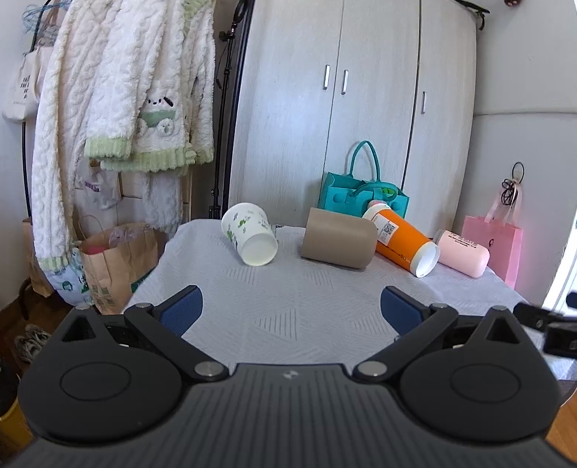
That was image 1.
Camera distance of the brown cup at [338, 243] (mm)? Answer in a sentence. The distance between the lens and the brown cup at [338, 243] is 381 millimeters.
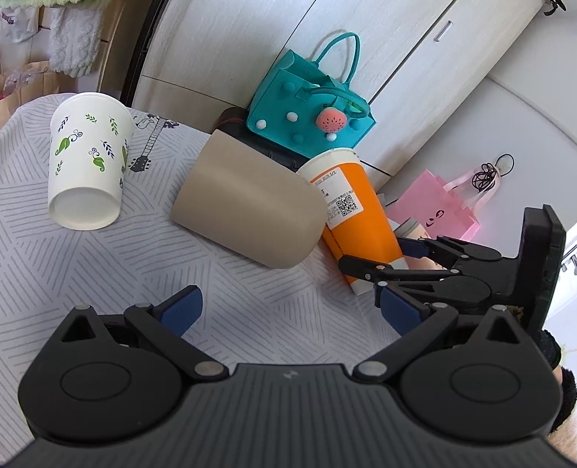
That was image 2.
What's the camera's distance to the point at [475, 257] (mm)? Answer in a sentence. Judging by eye, the point at [475, 257] is 213 millimeters from the camera.
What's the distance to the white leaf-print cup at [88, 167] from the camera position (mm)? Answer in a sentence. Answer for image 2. The estimated depth of the white leaf-print cup at [88, 167] from the camera is 127 millimeters.
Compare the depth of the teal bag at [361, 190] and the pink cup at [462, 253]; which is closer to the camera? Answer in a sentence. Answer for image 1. Between the teal bag at [361, 190] and the pink cup at [462, 253], the one closer to the camera is the pink cup.
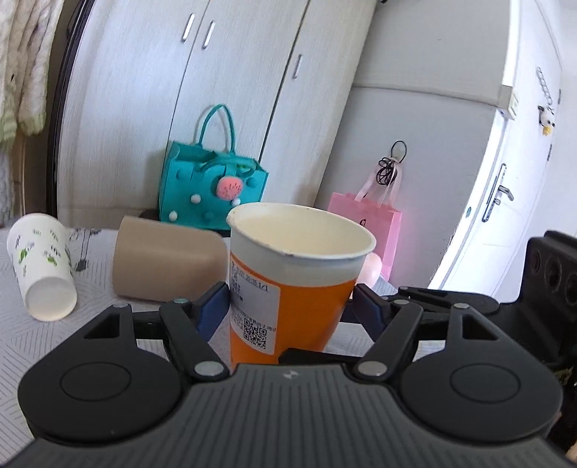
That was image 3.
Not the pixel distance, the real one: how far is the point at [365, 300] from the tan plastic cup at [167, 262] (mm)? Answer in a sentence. The distance of the point at [365, 300] from the tan plastic cup at [167, 262] is about 166 millimeters.
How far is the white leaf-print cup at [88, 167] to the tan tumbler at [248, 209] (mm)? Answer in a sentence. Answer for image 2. Taking depth into account, the white leaf-print cup at [88, 167] and the tan tumbler at [248, 209] are 106 millimeters apart.
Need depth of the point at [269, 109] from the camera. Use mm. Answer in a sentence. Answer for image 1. The camera is separated from the point at [269, 109] by 912 millimeters.
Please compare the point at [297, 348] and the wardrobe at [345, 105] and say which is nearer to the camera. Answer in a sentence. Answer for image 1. Comparing the point at [297, 348] with the wardrobe at [345, 105], the nearer to the camera is the point at [297, 348].
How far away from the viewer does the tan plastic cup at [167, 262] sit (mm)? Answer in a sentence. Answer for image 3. Relative to the camera, the tan plastic cup at [167, 262] sits at a depth of 219 millimeters.
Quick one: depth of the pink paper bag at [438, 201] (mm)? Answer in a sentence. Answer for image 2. The range from the camera to the pink paper bag at [438, 201] is 827 millimeters.
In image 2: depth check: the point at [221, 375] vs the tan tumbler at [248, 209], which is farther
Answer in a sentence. Of the pair the point at [221, 375] and the tan tumbler at [248, 209], the one farther out is the tan tumbler at [248, 209].
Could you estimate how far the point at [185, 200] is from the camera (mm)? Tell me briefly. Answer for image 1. The depth of the point at [185, 200] is 1091 millimeters.
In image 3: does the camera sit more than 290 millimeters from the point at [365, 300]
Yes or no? No
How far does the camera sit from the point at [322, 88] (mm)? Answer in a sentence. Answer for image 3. From the lens, the point at [322, 88] is about 984 millimeters away.
